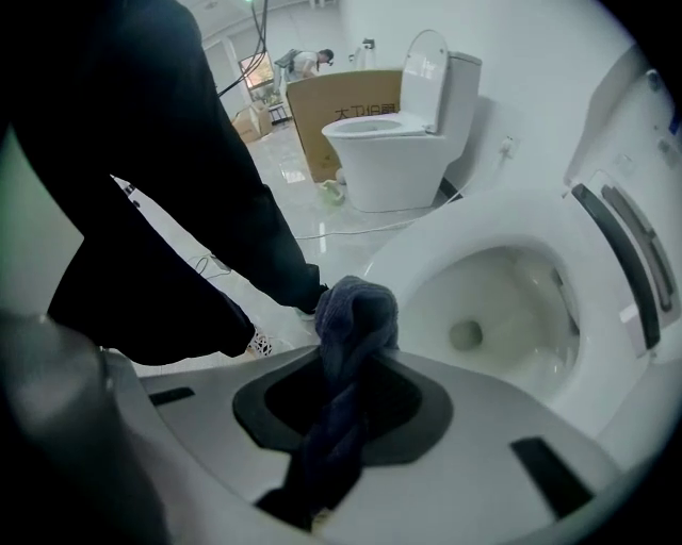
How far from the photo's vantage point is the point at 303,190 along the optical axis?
1.021 metres

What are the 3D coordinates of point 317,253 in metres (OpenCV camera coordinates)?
(-0.125, -0.067, 0.728)

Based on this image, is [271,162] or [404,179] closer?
[404,179]

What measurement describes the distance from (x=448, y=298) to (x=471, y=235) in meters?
0.202

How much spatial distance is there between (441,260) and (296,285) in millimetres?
306

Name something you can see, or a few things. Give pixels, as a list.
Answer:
- bunched cloth (356, 310)

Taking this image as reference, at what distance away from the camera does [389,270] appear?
0.532 feet

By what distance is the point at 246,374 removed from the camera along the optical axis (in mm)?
61

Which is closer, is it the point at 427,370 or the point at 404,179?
the point at 427,370

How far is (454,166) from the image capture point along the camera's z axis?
685mm

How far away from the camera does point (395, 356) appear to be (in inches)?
3.39

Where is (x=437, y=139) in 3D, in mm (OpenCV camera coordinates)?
(357, -493, 465)

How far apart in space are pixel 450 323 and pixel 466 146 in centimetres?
81.8

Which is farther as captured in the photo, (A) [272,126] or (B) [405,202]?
(A) [272,126]

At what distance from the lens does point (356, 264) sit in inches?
26.60

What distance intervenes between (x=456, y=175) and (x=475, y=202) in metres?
0.792

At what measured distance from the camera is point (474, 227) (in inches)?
6.61

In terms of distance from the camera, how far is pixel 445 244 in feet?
0.545
